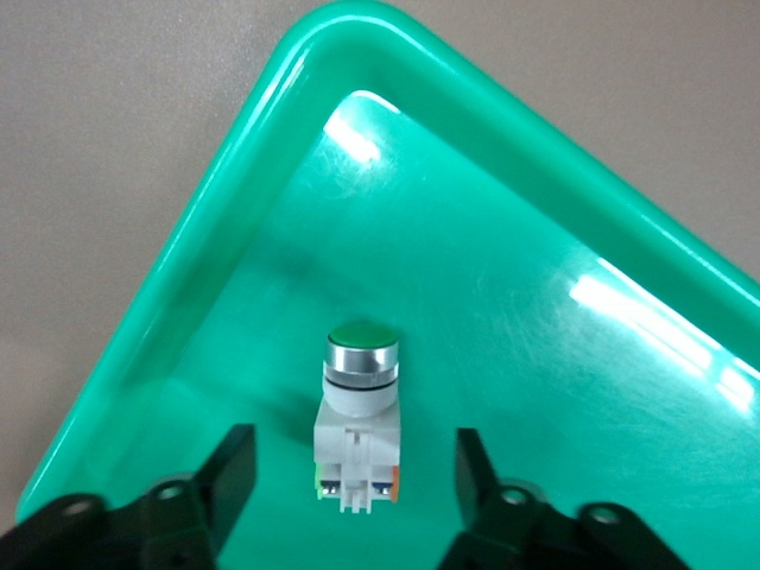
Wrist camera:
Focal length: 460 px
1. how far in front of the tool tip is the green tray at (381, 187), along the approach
The approach depth from the fingertips to the green tray at (381, 187) is about 0.7 inches.
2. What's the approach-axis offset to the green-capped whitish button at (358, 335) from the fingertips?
Along where the gripper points, the separation between its tips and the green-capped whitish button at (358, 335) is 0.5 inches.
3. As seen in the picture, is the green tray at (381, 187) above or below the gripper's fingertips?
The green tray at (381, 187) appears above the gripper's fingertips in the picture.
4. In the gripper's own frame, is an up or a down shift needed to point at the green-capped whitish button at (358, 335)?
To aim directly at the green-capped whitish button at (358, 335), the end effector must shift, in its own frame, up.
